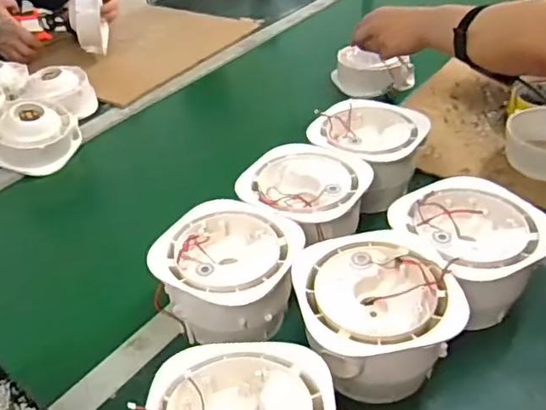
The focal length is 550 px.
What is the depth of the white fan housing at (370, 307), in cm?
53.0
